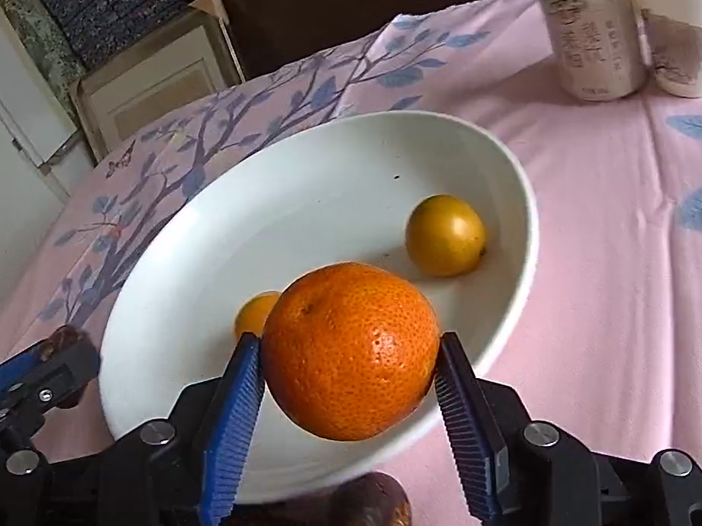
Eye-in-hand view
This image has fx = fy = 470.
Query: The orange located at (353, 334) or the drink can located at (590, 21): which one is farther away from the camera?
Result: the drink can
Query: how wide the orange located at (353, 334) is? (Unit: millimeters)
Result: 41 millimeters
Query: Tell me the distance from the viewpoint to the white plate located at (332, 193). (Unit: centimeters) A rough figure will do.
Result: 31 centimeters
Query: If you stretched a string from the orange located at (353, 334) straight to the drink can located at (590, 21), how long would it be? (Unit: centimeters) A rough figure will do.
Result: 25 centimeters
